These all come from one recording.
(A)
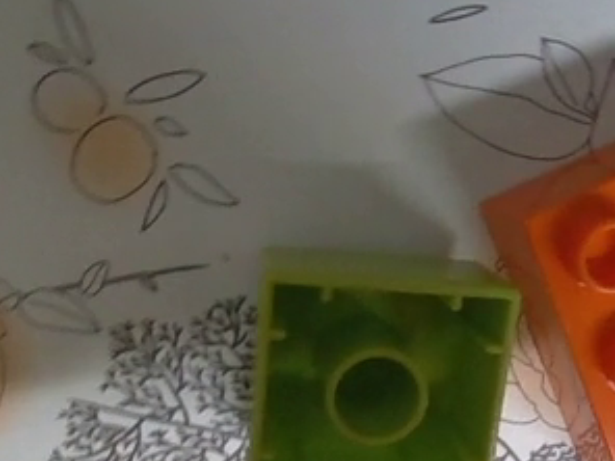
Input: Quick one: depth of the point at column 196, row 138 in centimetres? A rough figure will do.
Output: It's 12cm away.
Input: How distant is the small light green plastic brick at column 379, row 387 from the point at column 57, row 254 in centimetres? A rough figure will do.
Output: My estimate is 5cm.
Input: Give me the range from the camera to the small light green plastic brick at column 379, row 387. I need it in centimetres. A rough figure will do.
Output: It's 11cm away.
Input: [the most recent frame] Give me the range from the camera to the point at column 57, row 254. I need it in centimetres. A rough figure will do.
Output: The camera is 12cm from the point at column 57, row 254.
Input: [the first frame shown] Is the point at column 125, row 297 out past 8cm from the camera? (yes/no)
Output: yes
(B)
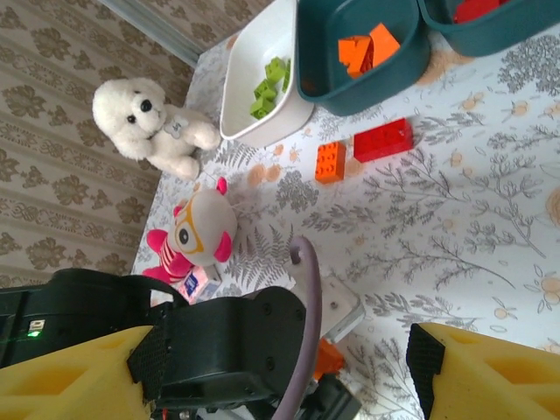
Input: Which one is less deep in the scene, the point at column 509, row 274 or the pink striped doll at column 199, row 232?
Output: the point at column 509, row 274
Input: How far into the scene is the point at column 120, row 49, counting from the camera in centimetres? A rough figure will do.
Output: It's about 82cm away.
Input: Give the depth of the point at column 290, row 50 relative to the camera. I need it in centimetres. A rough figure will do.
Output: Close to 60cm.
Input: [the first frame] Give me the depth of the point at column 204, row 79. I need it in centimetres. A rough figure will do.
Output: Close to 12cm.
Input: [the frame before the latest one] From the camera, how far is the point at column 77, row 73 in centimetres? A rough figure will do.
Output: The depth is 11cm.
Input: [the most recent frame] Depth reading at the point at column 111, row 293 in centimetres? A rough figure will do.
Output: That's 19cm.
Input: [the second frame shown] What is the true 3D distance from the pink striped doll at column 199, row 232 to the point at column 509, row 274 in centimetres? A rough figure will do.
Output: I get 37cm.
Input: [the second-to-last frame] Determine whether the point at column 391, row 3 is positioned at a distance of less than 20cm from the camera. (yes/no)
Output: yes
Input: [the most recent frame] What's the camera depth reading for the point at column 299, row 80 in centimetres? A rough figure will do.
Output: Its depth is about 45cm.
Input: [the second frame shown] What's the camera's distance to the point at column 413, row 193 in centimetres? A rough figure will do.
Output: Somewhere near 36cm.
